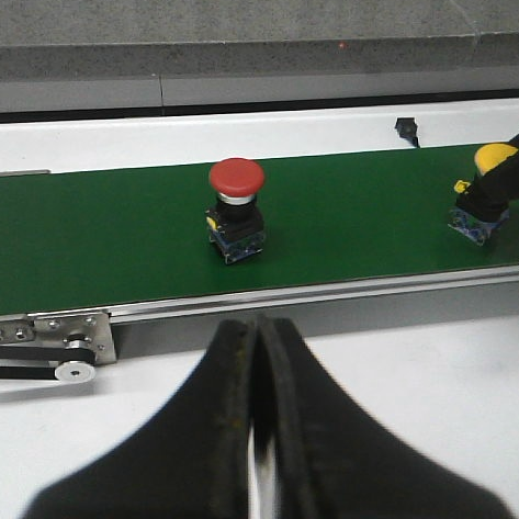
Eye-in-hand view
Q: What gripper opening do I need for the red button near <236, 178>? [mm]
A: Approximately 35 mm
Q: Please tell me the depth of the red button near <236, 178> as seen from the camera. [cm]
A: Approximately 35 cm
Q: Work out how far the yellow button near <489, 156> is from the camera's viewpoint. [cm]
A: Approximately 39 cm
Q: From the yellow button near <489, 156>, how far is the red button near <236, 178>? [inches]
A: Approximately 7 in
